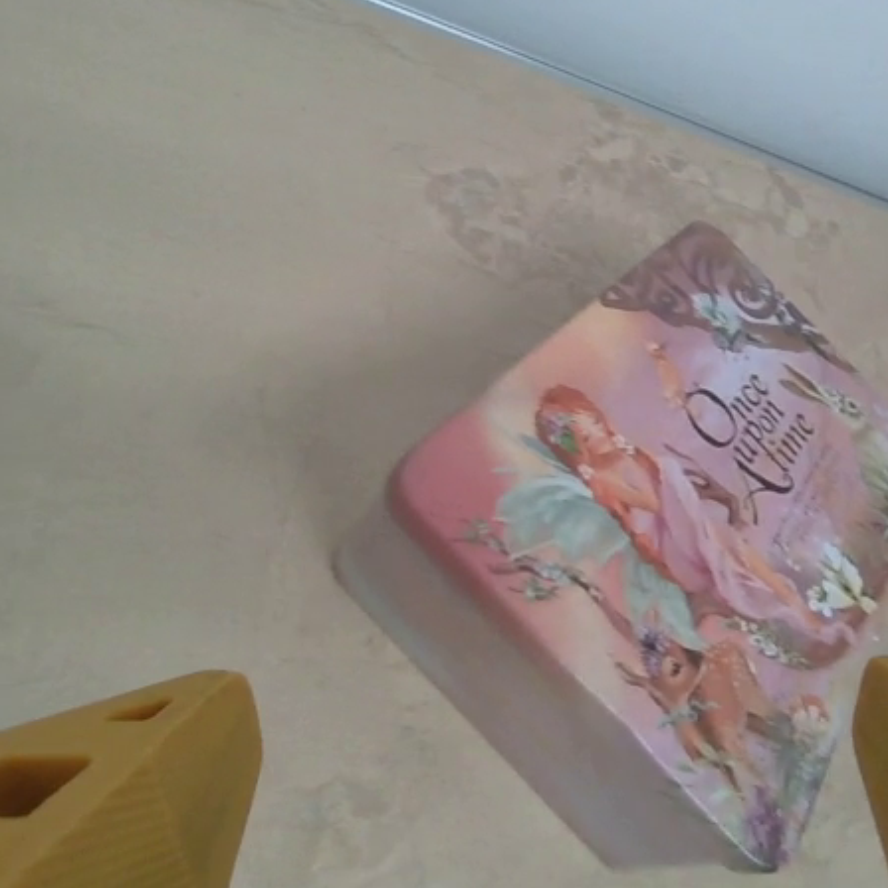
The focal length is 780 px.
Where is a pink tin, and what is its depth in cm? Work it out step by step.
Pixel: (637, 557)
Opposite edges: (503, 376), (838, 731)
Size in pixels = sqrt((838 - 503)^2 + (731 - 376)^2) = 488 px
Actual size: about 17.7 cm
Depth = focal length * actual size / size in pixels = 780 * 17.7 / 488 = 28.3 cm
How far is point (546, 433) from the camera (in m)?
0.28
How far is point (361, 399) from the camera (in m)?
0.35
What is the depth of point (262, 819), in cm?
25.2
